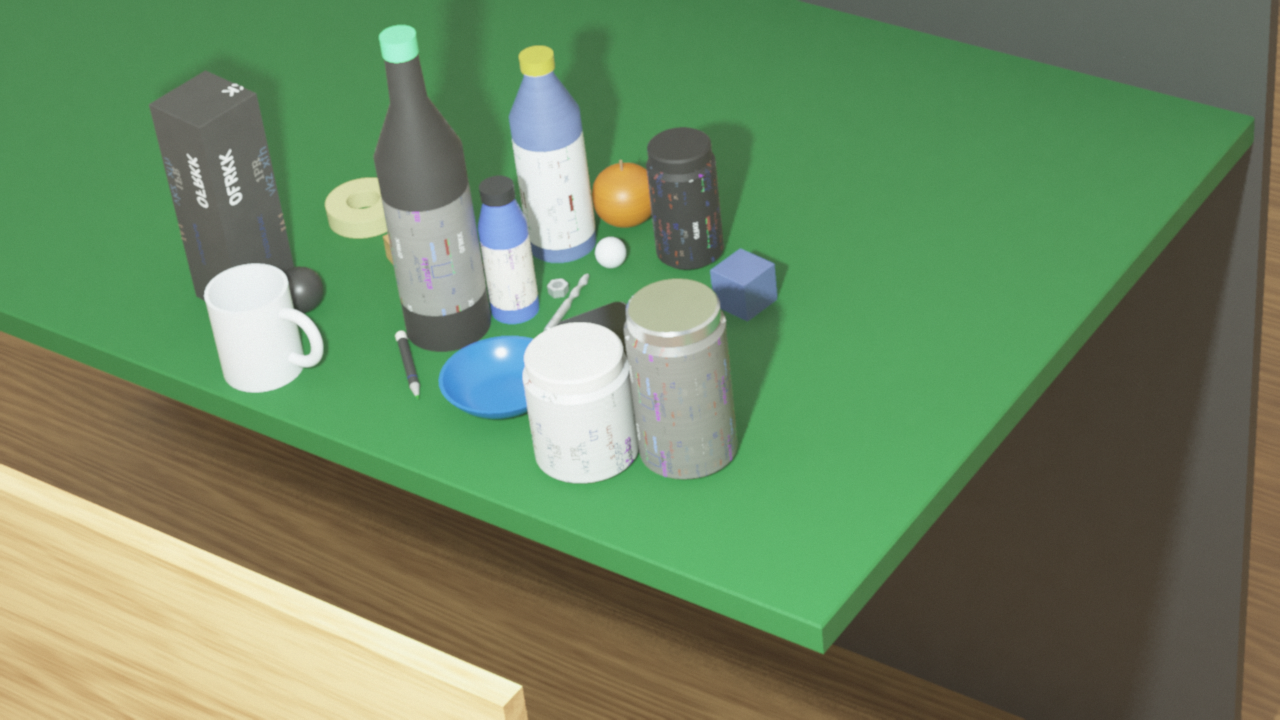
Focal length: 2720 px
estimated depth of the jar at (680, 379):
2.15 metres
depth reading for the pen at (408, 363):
2.36 metres
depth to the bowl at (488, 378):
2.35 metres
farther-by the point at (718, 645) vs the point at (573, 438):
1.20 metres
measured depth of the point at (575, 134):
2.41 metres
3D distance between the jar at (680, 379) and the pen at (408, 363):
0.32 metres
